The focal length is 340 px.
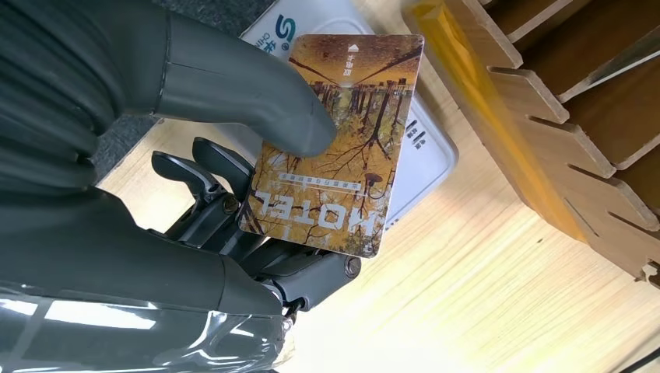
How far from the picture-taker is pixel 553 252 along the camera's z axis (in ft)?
0.89

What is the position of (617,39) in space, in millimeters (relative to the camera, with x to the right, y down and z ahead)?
(107, -56, 123)

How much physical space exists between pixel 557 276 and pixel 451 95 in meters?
0.19

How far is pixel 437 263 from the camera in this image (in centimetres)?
25.3

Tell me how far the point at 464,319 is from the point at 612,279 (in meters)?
0.14

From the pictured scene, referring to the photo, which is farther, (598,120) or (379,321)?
(379,321)

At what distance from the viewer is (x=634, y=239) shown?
5.39 inches

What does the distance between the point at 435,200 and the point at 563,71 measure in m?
0.12

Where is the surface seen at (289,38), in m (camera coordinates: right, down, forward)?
(-0.018, -0.070, 0.153)

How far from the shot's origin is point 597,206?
0.475 feet

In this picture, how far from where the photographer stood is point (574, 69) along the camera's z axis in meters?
0.13

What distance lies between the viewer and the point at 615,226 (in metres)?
0.14

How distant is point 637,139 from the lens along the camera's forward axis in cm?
12.0

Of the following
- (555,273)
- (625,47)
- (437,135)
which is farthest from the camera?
(555,273)

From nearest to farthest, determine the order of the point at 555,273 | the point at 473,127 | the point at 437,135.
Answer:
the point at 437,135 < the point at 473,127 < the point at 555,273

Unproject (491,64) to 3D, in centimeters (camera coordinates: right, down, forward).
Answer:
(6.6, -5.2, 13.6)

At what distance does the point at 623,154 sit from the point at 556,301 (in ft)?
0.73

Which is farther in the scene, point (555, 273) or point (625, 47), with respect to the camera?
point (555, 273)

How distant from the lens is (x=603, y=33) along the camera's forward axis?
13.1cm

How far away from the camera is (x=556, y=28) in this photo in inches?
6.12

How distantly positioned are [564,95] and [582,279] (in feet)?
0.79

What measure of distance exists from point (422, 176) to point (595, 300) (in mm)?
245

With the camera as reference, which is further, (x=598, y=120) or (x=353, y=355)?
(x=353, y=355)
